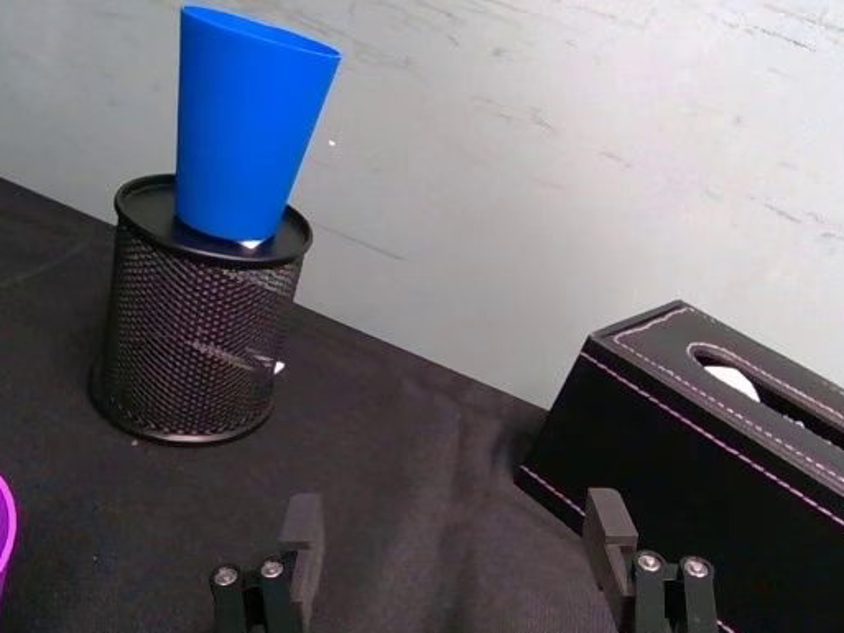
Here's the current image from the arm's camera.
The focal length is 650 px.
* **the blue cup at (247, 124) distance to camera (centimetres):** 24
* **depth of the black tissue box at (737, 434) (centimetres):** 26
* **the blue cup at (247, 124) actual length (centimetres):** 9
